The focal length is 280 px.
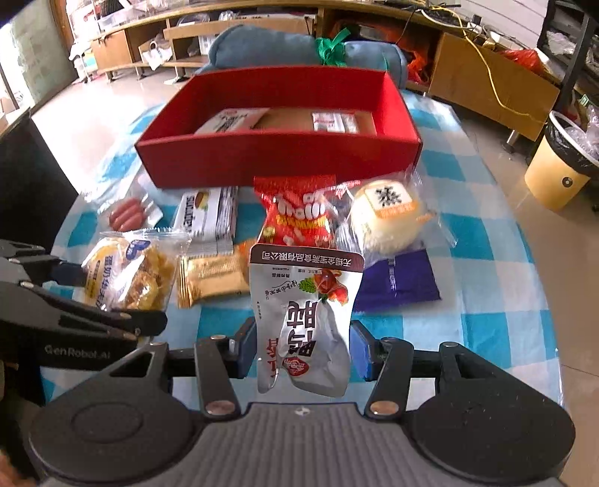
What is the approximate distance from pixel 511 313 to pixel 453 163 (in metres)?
0.197

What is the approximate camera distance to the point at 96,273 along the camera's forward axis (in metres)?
0.168

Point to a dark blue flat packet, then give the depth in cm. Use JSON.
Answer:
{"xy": [397, 283], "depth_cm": 21.2}

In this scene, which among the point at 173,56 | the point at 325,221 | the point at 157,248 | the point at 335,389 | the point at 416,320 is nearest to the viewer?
the point at 335,389

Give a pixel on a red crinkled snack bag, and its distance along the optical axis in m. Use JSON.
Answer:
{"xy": [300, 217], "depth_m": 0.239}

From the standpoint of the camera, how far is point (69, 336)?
0.083 m

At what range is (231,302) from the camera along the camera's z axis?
22.0cm

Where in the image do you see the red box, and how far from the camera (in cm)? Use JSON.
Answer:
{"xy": [281, 157], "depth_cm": 24.1}

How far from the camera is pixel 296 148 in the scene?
23.1 centimetres

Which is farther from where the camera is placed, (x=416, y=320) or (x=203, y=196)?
(x=203, y=196)

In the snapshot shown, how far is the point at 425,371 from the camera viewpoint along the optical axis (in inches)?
3.21

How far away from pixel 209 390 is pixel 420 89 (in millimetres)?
1014

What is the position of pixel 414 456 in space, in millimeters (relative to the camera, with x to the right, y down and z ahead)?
(21, 37, 40)

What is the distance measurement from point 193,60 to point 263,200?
1.131 metres

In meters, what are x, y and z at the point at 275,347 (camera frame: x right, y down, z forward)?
(-0.013, 0.042, 0.133)

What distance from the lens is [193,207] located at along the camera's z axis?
0.804 ft

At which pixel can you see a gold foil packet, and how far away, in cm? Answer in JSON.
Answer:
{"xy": [213, 275], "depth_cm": 22.0}

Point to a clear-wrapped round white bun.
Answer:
(389,221)

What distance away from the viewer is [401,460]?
4.0 cm

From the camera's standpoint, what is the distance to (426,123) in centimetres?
34.3

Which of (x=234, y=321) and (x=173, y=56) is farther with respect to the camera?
(x=173, y=56)
